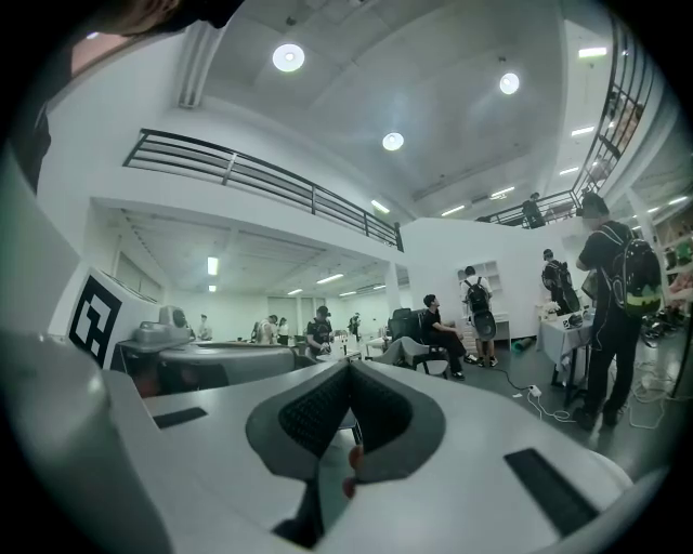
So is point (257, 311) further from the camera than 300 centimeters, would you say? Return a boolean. True
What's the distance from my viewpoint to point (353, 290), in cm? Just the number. 710.2
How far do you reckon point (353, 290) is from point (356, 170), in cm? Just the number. 469.4
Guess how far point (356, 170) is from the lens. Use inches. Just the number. 170.7
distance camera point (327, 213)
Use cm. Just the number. 315.8
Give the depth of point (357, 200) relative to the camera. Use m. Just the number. 4.664
